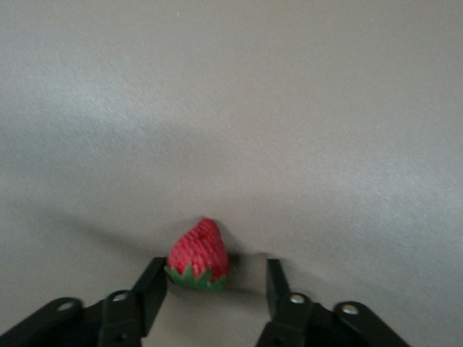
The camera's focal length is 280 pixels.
**Question:** The small red strawberry is how far from the camera?
[A] 0.194 m [B] 0.132 m
**Answer:** B

**Question:** In the real world, how wide is the small red strawberry?
[A] 0.051 m [B] 0.030 m
**Answer:** B

